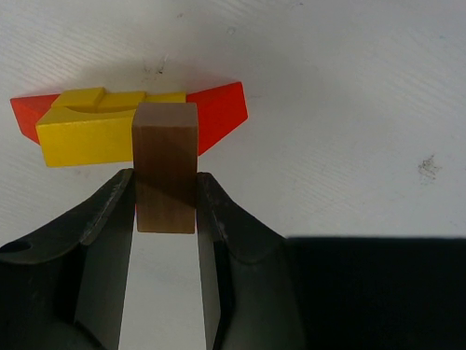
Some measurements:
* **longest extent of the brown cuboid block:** 5.5 cm
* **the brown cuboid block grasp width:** 2.5 cm
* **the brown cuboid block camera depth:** 14.5 cm
